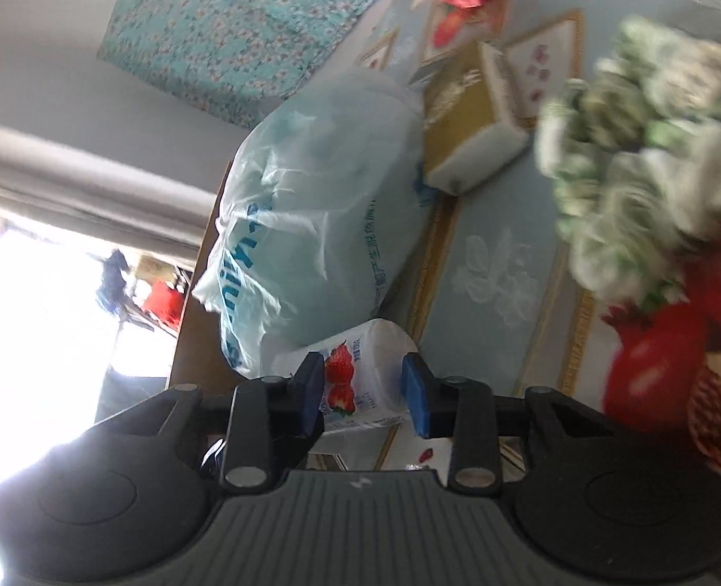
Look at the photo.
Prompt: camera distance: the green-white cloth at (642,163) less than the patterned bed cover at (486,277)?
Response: Yep.

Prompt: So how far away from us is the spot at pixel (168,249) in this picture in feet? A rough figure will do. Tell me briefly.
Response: 6 ft.

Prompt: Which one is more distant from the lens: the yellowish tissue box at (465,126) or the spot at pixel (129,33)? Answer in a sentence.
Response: The spot at pixel (129,33) lies farther out.

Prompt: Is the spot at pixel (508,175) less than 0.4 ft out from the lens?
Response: Nope.

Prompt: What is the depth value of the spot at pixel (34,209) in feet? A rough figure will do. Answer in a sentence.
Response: The depth is 5 ft.

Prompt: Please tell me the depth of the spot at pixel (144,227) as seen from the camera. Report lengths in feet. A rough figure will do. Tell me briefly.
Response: Somewhere near 5 ft.

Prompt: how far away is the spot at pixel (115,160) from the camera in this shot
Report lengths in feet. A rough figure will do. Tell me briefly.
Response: Somewhere near 5 ft.

